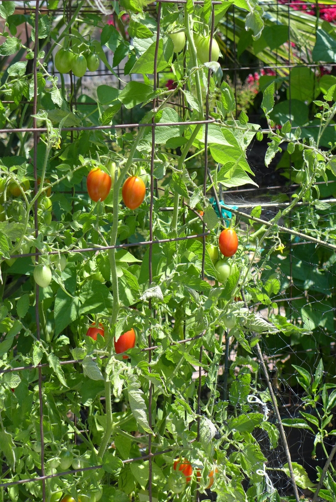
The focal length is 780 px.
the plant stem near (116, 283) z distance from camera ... 111.7 cm.
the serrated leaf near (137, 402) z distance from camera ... 107.6 cm.
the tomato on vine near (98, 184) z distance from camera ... 112.0 cm.
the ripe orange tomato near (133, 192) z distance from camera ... 111.6 cm.
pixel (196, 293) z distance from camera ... 114.0 cm.
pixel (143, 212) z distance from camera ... 133.4 cm.
